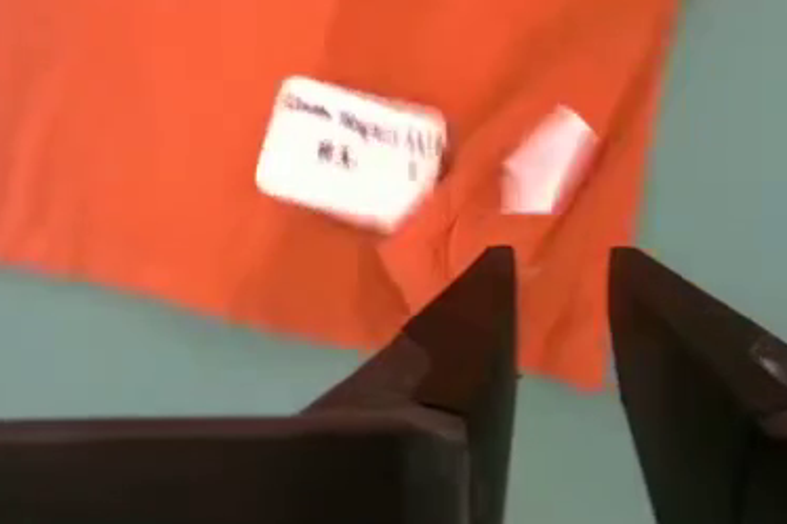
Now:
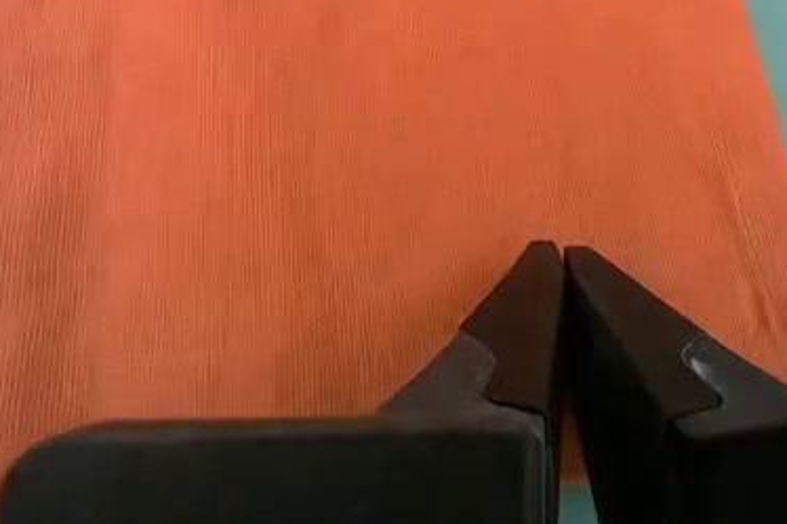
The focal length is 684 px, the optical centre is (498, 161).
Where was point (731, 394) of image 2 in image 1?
on the gripper
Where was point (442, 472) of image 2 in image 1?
on the gripper
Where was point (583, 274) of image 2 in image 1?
on the gripper
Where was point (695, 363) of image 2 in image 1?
on the gripper
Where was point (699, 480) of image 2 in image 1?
on the gripper
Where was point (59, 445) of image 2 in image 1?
on the gripper
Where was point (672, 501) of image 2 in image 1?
on the gripper
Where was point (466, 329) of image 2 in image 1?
on the gripper
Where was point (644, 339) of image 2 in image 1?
on the gripper
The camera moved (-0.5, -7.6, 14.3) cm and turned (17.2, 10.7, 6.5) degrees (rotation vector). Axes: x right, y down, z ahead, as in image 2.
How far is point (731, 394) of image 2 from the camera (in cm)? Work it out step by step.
In image 1: it moves with the camera, so can't triangulate
Estimated depth ≈ 6.2 cm
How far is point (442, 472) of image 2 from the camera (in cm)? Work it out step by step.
In image 1: it moves with the camera, so can't triangulate
Estimated depth ≈ 3.6 cm
